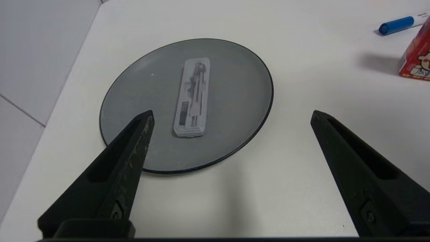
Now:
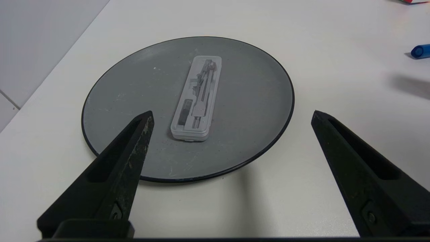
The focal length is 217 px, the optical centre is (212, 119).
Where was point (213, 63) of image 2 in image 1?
[202, 65]
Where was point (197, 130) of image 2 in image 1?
[195, 128]
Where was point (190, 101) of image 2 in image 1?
[187, 102]
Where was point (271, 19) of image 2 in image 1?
[253, 10]
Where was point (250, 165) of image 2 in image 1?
[240, 152]
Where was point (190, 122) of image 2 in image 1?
[189, 121]
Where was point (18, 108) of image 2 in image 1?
[44, 126]
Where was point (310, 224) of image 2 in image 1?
[290, 191]
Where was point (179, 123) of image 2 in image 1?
[180, 123]
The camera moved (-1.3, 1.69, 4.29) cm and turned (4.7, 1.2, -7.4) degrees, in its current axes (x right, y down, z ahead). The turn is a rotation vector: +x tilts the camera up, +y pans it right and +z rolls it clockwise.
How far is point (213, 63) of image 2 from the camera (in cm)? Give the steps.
In image 1: (202, 65)
Lens distortion: small
Without the rotation = (202, 65) rotated by (-4.7, -1.2, 7.4) degrees = (203, 82)
Parallax in y = 82 - 63 = 19 px
Pixels from centre = 82 - 119 = -37 px
Depth = (focal length * move down - pixels from centre * move ahead) / parallax = (217 * 1.69 - (-37) * 4.29) / 19 = (366.73 - (-158.73)) / 19 = 525.46 / 19 = 27.7 cm
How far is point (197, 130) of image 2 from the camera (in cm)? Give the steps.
In image 1: (195, 128)
Lens distortion: small
Without the rotation = (195, 128) rotated by (-4.7, -1.2, 7.4) degrees = (188, 143)
Parallax in y = 143 - 130 = 13 px
Pixels from centre = 143 - 119 = 24 px
Depth = (focal length * move down - pixels from centre * move ahead) / parallax = (217 * 1.69 - 24 * 4.29) / 13 = (366.73 - 102.96) / 13 = 263.77 / 13 = 20.3 cm
